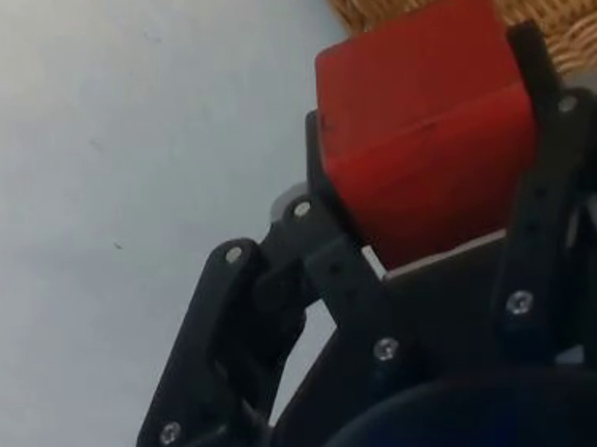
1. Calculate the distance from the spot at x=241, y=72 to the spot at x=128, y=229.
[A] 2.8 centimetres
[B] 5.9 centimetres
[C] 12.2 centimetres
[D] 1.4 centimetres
C
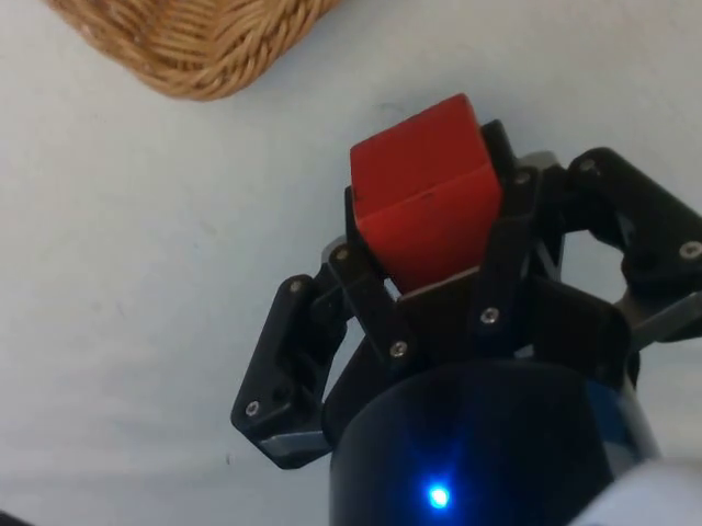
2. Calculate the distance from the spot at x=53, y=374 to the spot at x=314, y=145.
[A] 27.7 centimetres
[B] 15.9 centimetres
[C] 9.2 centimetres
A
